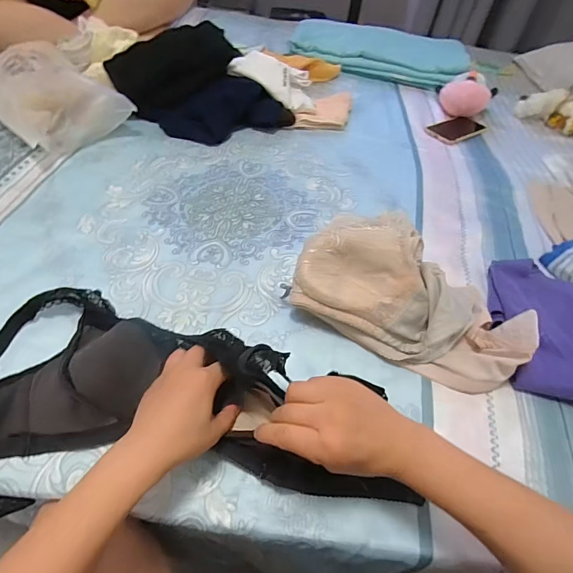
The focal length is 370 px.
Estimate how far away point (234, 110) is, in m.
0.727
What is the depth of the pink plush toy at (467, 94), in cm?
92.7
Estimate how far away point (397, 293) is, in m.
0.426
